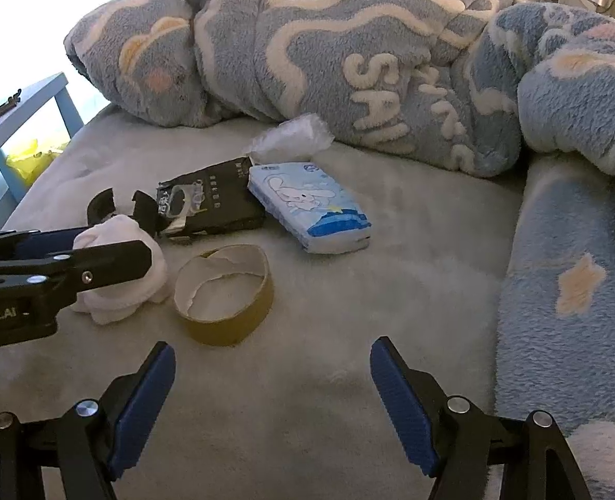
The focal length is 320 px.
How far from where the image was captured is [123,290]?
135 mm

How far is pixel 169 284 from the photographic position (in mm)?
166

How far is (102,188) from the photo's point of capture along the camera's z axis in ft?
0.744

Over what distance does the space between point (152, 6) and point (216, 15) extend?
0.215ft

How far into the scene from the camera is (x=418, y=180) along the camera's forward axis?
0.254 m

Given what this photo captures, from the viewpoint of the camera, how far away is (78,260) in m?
0.102

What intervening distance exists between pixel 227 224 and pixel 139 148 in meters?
0.164

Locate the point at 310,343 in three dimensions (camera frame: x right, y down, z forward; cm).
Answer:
(0.2, 4.5, 14.9)

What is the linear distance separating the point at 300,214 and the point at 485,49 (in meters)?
0.219

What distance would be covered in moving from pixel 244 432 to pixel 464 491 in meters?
0.099

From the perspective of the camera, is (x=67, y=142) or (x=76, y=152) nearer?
(x=76, y=152)

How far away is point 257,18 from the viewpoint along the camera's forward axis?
0.798 feet

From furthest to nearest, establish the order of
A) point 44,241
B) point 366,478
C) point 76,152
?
point 76,152 → point 44,241 → point 366,478

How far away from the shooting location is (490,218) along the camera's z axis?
0.738 feet

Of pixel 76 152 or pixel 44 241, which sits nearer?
pixel 44 241

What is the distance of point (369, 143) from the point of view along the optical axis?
0.885 feet

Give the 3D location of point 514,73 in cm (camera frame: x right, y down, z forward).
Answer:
(16.3, -13.4, 17.9)

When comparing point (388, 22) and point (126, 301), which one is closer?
point (126, 301)

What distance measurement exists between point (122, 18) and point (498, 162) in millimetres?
379

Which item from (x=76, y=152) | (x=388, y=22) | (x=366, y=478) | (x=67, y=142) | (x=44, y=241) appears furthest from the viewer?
(x=67, y=142)

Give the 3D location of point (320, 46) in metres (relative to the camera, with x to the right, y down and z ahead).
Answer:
(0.016, -0.173, 0.232)

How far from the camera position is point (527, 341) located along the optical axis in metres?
0.122

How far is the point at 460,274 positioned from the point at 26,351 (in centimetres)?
26.8
